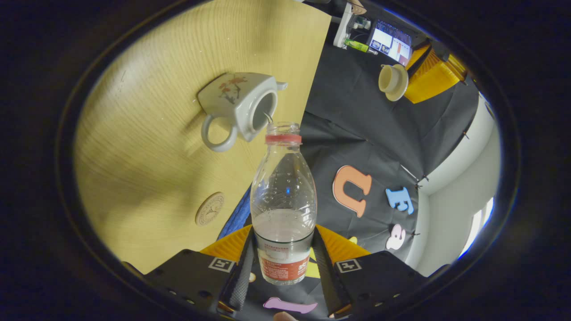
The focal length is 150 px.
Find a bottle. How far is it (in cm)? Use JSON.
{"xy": [282, 195], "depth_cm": 10.6}
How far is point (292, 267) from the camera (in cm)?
11.1
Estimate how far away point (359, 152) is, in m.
0.705
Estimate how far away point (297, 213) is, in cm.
10.6
